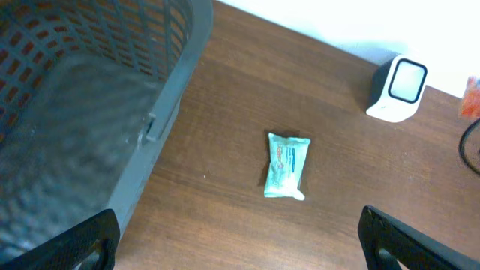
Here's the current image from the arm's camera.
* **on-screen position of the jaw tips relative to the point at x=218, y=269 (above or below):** above
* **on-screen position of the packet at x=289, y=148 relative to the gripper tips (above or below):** above
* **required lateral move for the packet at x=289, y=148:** right
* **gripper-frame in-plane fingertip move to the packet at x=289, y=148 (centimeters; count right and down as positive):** (9.7, 16.7)
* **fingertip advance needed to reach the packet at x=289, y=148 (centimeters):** 35.9
